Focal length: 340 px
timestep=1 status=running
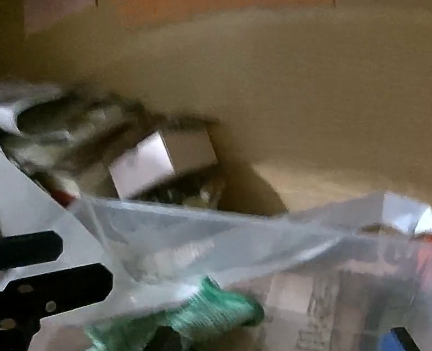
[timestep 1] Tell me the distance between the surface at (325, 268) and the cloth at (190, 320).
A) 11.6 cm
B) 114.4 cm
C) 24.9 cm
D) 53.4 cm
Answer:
A
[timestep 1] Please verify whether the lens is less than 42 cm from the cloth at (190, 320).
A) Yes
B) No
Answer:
A
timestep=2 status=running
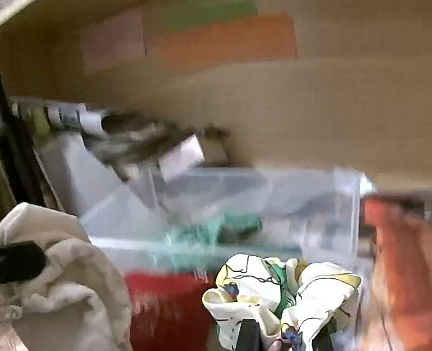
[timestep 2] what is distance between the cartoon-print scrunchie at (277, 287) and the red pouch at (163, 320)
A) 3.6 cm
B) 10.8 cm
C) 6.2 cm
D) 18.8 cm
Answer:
B
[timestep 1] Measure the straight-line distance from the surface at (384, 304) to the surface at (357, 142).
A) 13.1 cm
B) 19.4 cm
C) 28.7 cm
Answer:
A
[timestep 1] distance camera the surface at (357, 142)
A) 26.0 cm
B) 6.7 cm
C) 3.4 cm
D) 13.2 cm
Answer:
A
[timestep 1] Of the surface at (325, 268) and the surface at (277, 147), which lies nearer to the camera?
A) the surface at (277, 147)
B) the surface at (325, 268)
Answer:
B
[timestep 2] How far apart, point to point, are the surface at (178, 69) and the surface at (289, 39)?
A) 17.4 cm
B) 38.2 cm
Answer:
A
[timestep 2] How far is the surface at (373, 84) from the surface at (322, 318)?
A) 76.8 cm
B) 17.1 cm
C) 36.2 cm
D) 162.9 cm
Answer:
C
